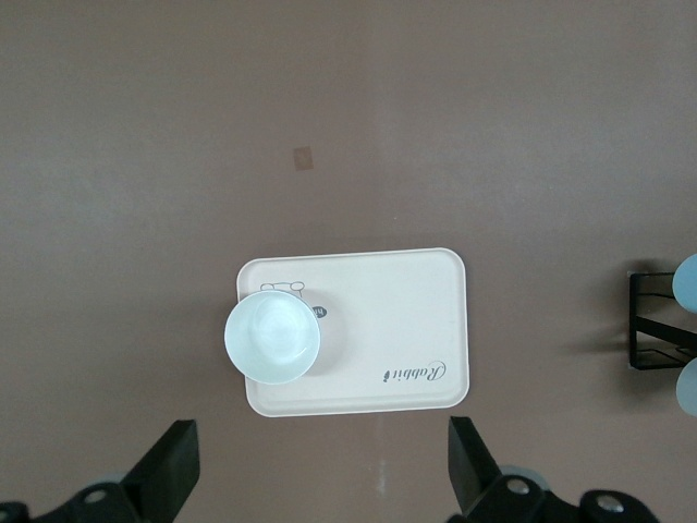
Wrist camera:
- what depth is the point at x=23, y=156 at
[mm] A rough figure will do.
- Approx. 569mm.
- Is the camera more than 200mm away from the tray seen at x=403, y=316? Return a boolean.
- True
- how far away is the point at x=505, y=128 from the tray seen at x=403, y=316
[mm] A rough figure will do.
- Approx. 284mm.
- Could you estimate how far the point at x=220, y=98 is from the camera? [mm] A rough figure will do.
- Approx. 556mm.
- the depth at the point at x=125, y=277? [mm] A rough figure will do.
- Approx. 581mm.
